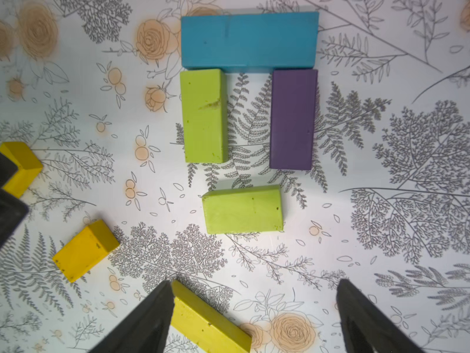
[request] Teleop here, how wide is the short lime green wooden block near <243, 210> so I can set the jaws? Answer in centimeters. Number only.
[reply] 3.2
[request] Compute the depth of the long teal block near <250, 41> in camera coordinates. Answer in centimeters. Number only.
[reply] 12.6
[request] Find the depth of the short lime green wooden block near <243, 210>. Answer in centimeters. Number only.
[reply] 14.7
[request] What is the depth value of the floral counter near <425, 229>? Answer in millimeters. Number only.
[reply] 143
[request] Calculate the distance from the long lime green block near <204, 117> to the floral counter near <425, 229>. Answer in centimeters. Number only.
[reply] 17.5
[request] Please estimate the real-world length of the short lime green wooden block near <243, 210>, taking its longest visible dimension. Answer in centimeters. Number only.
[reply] 5.9
